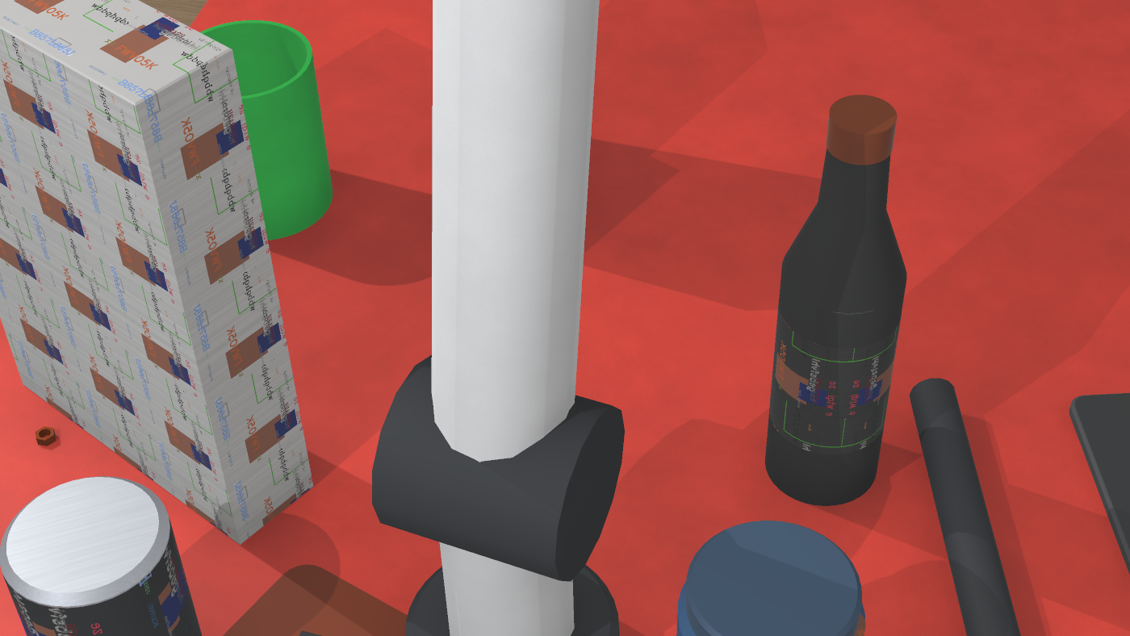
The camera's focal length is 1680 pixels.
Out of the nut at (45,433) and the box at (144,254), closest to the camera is the box.
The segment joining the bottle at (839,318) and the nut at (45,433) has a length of 445 mm.
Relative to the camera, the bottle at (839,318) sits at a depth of 793 mm.
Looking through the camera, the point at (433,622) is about 790 mm away.
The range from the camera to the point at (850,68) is 1178 mm.
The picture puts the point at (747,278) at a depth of 1017 mm.
